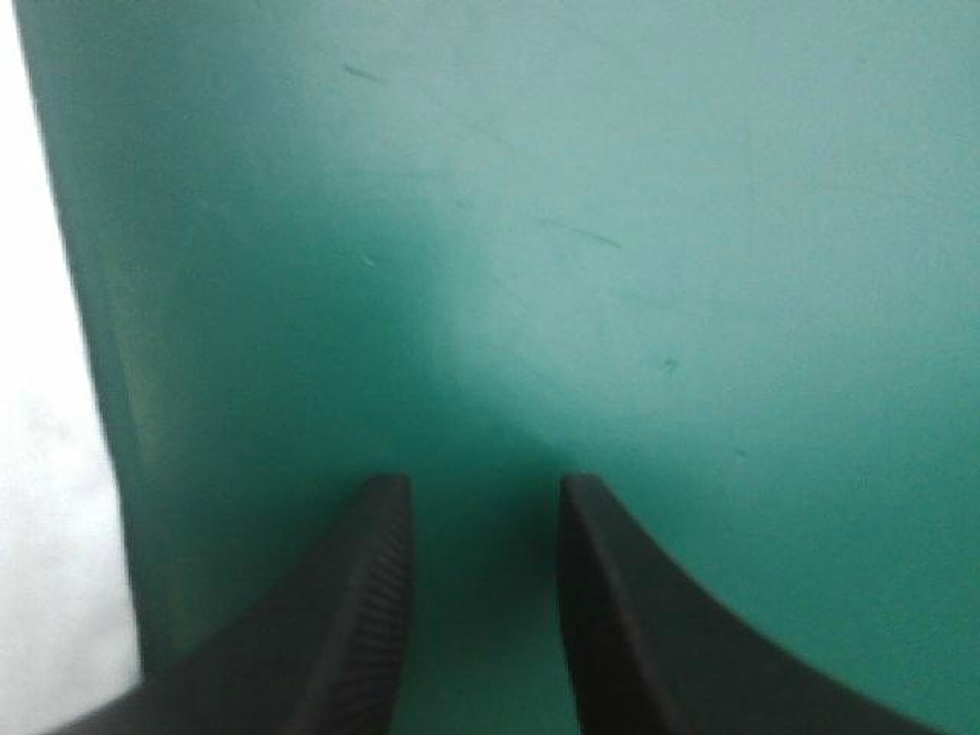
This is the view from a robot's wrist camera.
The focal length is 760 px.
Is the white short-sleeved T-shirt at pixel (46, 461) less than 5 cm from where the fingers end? No
